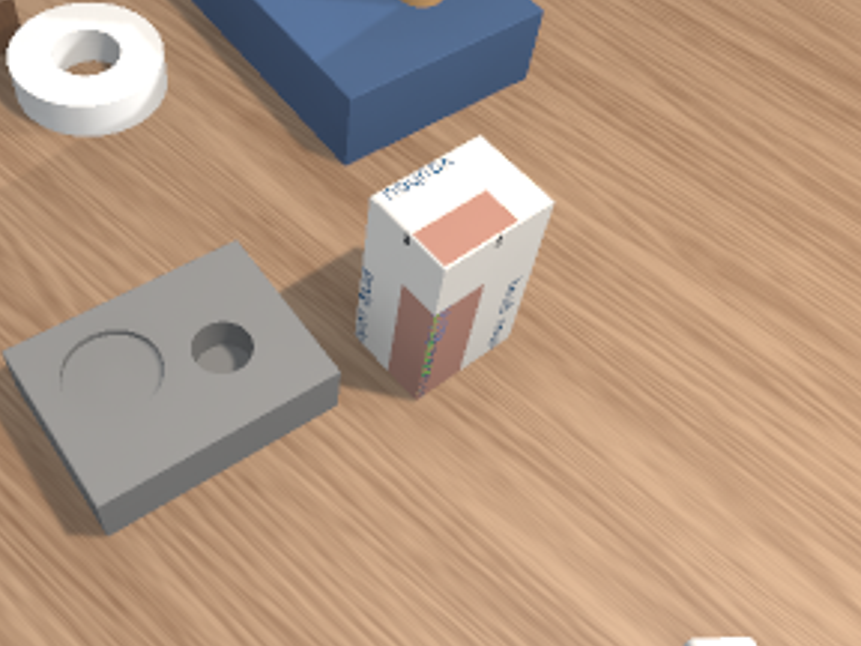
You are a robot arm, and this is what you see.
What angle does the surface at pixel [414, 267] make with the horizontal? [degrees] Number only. 90
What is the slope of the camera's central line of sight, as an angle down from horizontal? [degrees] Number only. 55
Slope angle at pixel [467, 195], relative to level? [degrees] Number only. 0
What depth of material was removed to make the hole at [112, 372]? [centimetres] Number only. 0.3
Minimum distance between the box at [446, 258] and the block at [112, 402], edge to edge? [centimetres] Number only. 2.5
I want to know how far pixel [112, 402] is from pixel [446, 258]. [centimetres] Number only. 13.6
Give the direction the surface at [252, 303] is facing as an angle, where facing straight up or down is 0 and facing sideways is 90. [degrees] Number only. 0
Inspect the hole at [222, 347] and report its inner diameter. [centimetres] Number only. 2.4
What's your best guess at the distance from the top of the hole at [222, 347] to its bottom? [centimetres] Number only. 1.7
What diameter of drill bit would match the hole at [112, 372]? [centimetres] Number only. 3.8
